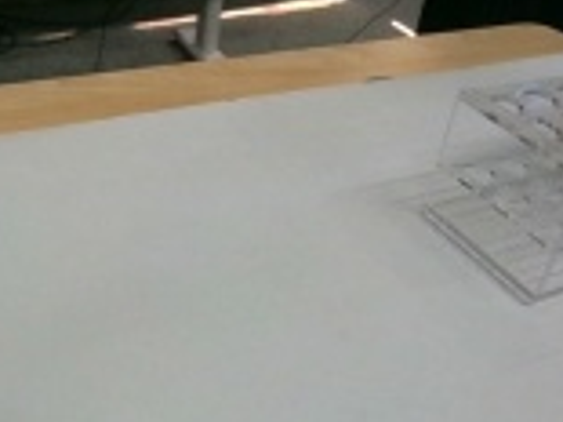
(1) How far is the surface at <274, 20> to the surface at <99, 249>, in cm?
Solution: Estimated: 204.0 cm.
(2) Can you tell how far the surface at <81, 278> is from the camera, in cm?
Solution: I'd say 33.8 cm.
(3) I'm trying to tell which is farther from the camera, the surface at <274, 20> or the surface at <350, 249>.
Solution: The surface at <274, 20> sits farther back.
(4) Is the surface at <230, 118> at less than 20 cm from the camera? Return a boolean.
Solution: False
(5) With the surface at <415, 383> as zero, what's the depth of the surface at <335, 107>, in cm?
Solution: The gap is 19.6 cm.
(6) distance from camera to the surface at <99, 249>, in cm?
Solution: 35.7 cm.
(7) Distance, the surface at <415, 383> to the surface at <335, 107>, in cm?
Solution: Around 23.9 cm, point to point.
